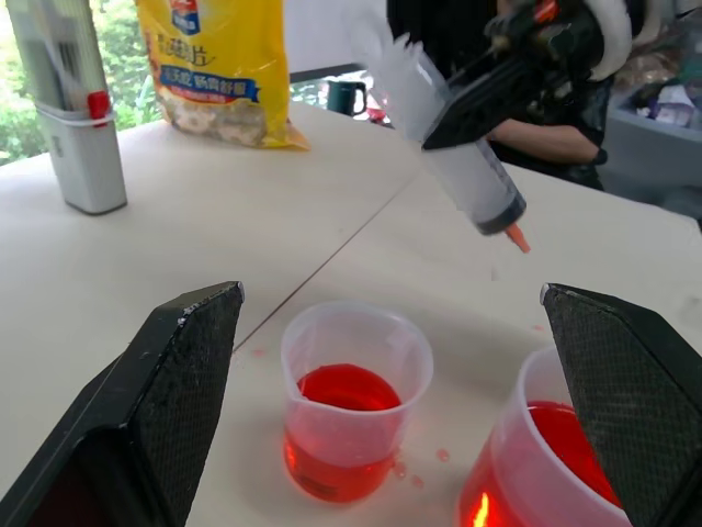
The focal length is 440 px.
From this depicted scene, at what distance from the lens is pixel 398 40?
0.724ft

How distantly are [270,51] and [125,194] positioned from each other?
254mm

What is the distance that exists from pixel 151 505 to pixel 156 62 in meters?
0.614

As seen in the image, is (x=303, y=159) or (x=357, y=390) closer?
(x=357, y=390)

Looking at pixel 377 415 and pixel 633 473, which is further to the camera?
pixel 377 415

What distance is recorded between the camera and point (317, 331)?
0.244m

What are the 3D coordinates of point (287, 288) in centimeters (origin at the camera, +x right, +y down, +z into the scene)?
(-5.5, 1.8, 37.2)

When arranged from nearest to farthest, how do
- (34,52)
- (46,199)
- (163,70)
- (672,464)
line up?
(672,464)
(34,52)
(46,199)
(163,70)

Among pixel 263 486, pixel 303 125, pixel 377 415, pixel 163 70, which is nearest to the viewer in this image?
pixel 377 415

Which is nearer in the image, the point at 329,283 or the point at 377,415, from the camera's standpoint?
the point at 377,415

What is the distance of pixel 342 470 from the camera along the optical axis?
22.0 cm

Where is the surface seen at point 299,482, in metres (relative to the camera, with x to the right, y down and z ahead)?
(-0.028, 0.119, 0.236)

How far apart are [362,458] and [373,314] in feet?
0.244

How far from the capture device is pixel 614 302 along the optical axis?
0.079 m

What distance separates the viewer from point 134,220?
42.3 centimetres

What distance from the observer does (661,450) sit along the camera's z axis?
0.207 feet

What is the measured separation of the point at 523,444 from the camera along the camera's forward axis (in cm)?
16.7

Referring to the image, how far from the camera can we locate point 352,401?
0.242 meters

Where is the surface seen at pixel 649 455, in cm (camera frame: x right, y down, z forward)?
(4.6, 2.9, 6.6)

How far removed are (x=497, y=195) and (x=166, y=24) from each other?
1.548 feet

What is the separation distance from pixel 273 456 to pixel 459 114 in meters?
0.216

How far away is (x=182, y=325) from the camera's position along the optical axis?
71 millimetres

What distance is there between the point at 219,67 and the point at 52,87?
20.4 centimetres
